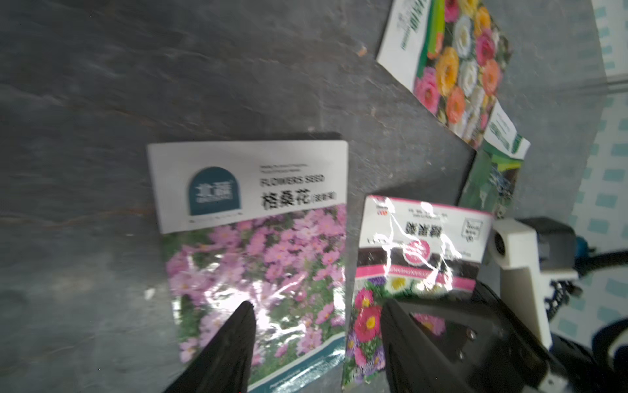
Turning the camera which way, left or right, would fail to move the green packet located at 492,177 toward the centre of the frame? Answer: Left.
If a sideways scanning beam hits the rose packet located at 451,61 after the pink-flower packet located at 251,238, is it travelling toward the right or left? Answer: Right.
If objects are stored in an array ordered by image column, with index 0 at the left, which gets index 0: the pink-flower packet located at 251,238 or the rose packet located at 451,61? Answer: The pink-flower packet.
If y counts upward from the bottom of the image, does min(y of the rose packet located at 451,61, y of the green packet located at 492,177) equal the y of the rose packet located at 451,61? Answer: No.
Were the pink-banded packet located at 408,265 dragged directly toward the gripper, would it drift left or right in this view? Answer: Left.
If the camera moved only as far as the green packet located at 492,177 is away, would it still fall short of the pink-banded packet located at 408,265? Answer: No.
